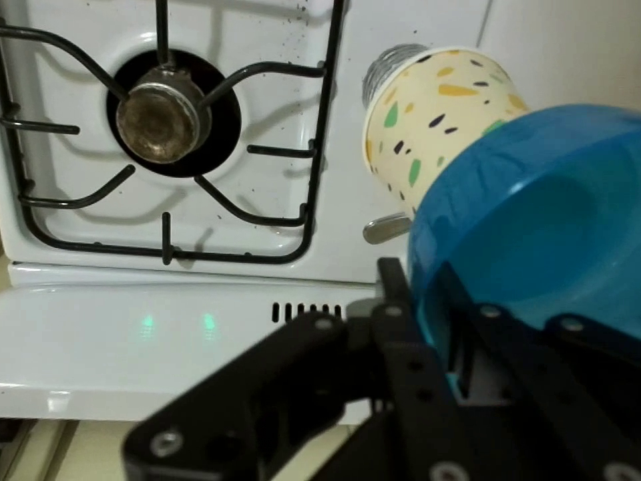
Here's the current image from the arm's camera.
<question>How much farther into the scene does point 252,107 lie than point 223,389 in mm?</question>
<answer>My estimate is 287 millimeters.</answer>
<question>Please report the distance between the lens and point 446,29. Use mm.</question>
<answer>Estimated at 343 millimeters.</answer>
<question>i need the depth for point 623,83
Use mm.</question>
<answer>Approximately 368 millimeters.</answer>
